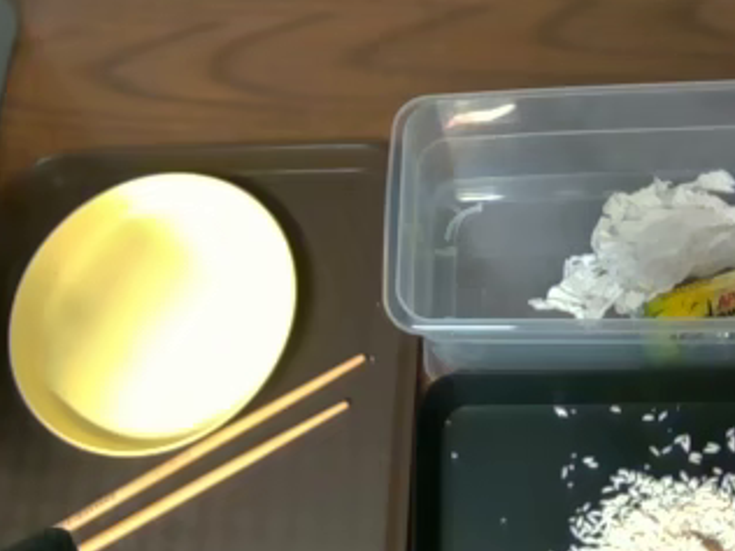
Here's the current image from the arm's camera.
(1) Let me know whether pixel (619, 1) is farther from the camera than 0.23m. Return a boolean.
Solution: True
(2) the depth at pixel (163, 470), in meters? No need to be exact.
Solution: Approx. 0.46m.
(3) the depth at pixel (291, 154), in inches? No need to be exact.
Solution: Approx. 21in.
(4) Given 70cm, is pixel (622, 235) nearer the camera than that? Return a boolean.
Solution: True
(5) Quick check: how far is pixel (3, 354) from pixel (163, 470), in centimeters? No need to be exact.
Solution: Approx. 14cm.
